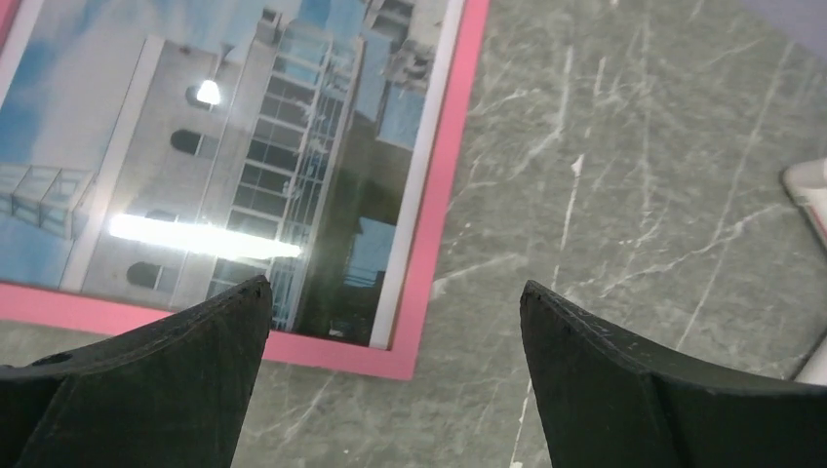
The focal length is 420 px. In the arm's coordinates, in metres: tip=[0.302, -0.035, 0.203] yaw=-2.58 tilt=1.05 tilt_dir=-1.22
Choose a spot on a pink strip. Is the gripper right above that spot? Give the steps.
Pink strip: at (59, 309)
Going straight down, the gripper lands at: (321, 285)
Gap right in the picture ≈ -0.168 m
Gap up in the picture ≈ -0.019 m
Picture right, in the arm's axes = (cos(yaw), sin(yaw)) = (cos(-2.58), sin(-2.58)) = (-0.846, -0.533)
Picture up, in the arm's axes = (-sin(yaw), cos(yaw)) = (0.533, -0.846)
Move = gap right * picture right + gap up * picture up = -0.168 * (-0.846, -0.533) + (-0.019) * (0.533, -0.846) = (0.132, 0.106) m
New position = tip + move = (0.302, -0.035) + (0.132, 0.106) = (0.434, 0.071) m
Distance to move = sqrt(0.132^2 + 0.106^2) = 0.169 m
Lined up (within 0.02 m)? 0.169 >= 0.02, so no
